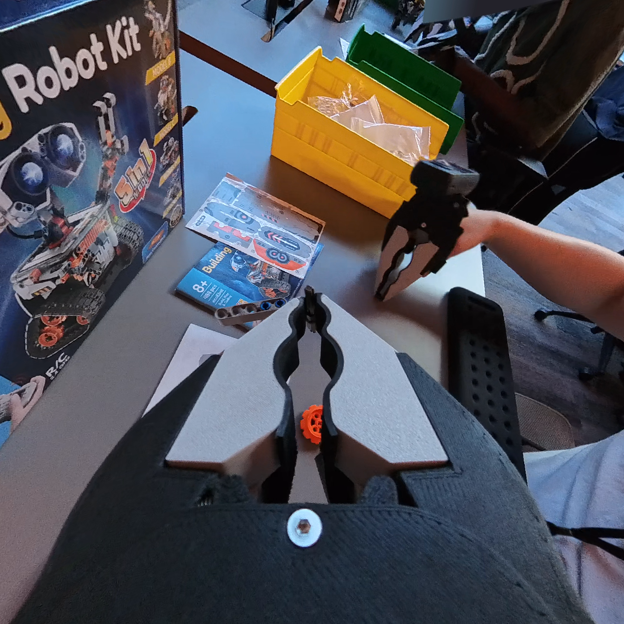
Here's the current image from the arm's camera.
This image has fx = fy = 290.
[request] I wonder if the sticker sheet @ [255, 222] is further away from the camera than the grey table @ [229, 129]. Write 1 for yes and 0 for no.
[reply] 0
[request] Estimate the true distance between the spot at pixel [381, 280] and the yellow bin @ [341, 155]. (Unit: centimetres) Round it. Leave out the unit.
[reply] 22
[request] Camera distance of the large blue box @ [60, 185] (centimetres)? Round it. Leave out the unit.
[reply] 18
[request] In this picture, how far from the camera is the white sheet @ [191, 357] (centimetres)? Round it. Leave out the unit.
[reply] 30
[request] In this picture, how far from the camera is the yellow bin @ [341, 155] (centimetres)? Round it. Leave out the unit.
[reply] 47
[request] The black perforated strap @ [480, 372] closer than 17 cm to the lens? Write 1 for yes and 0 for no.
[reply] 0
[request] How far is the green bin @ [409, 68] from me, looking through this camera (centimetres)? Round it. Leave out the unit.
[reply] 74
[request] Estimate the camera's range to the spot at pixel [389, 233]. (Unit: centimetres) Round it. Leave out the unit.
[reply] 41
